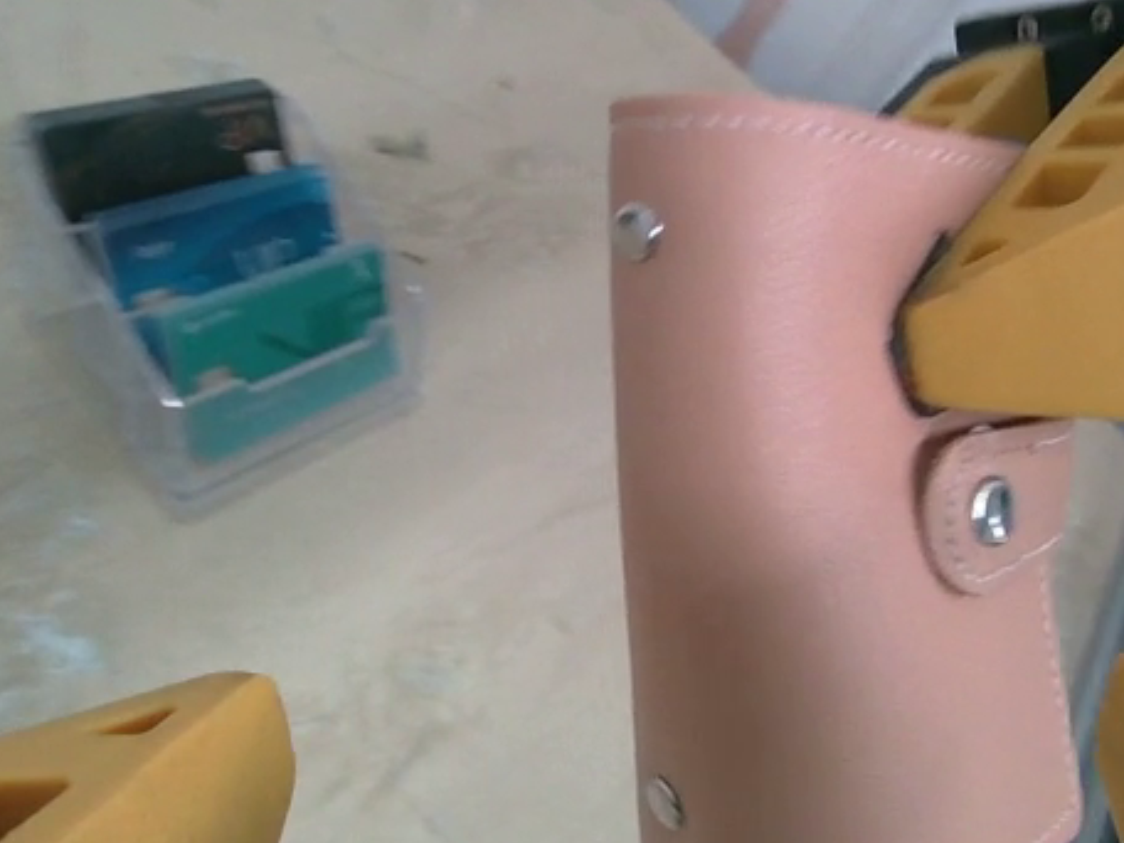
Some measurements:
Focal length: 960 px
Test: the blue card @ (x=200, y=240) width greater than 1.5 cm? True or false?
True.
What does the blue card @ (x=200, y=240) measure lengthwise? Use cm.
8.1 cm.
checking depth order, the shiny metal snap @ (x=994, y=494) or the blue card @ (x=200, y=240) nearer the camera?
The shiny metal snap.
